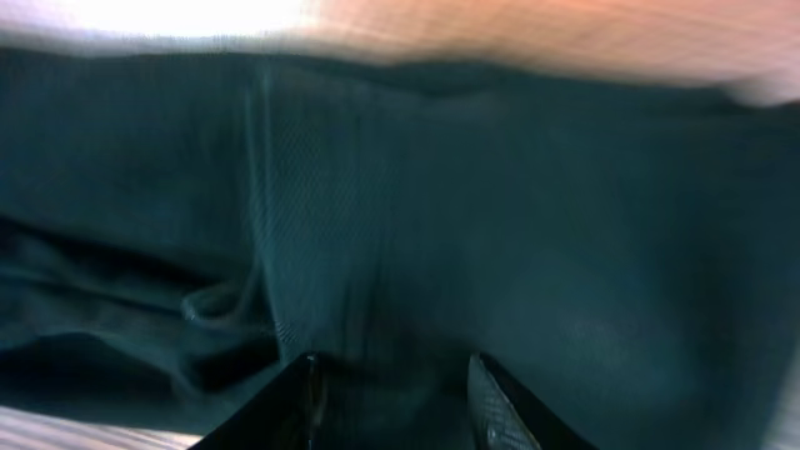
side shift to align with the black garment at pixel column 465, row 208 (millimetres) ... right: 25
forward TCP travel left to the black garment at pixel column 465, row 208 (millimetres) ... 66
